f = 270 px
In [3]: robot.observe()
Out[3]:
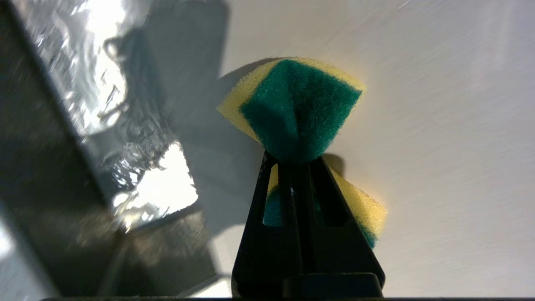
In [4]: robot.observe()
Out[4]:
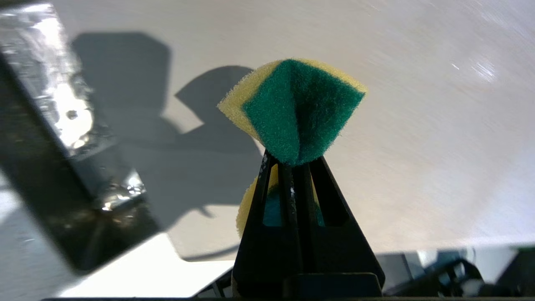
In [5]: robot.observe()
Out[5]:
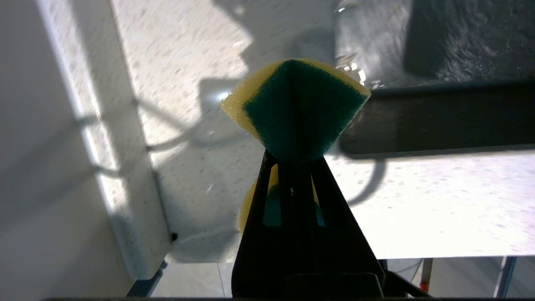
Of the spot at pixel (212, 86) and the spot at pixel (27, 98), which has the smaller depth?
spot at pixel (27, 98)
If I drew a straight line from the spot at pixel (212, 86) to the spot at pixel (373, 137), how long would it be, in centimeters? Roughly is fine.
14
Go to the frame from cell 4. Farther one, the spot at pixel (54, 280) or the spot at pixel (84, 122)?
spot at pixel (84, 122)
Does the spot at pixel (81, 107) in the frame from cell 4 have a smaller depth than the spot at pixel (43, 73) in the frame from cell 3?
no
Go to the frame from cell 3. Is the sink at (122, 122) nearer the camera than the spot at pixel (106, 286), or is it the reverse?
spot at pixel (106, 286)
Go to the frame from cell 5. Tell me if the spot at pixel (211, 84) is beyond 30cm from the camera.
no
